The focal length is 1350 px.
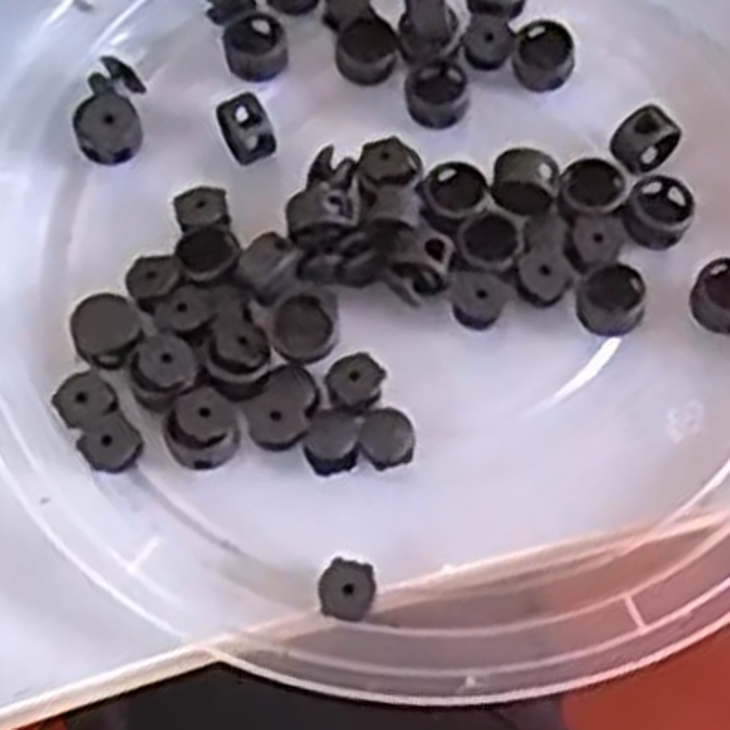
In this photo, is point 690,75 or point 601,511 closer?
point 601,511

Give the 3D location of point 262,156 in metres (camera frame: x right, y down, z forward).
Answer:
(-0.027, -0.055, 0.365)

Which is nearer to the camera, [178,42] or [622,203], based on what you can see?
[622,203]

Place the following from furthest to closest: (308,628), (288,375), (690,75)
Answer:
(690,75) → (288,375) → (308,628)

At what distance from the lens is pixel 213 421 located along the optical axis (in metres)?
0.314

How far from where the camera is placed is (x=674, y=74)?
37.1 centimetres

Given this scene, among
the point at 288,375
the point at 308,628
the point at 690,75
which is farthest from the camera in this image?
the point at 690,75

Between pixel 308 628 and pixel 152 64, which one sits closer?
pixel 308 628

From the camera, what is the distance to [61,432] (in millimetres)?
321

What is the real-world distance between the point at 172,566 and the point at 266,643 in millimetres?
30

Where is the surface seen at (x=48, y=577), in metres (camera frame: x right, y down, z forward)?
(-0.073, 0.049, 0.312)

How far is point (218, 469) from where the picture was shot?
1.067 feet

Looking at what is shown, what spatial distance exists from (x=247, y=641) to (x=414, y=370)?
82 mm

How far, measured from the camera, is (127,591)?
30.0 centimetres

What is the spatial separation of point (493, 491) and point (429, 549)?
0.022 metres

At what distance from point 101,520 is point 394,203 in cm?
10.5

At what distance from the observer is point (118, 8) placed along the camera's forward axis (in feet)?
1.237

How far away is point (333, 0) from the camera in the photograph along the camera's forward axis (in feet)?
1.244

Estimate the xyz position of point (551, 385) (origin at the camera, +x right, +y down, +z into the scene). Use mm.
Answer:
(47, 5, 337)

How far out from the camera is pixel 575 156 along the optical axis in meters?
0.366

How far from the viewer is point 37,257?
13.88 inches

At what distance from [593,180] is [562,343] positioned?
4.4cm

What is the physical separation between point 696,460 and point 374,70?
13.7cm
